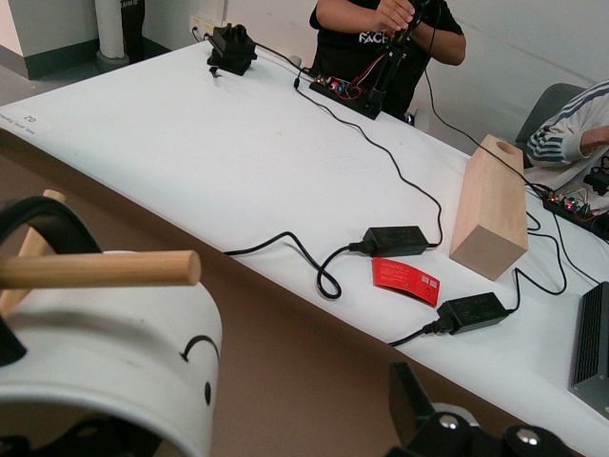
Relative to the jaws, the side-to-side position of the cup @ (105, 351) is 51 mm to the left.
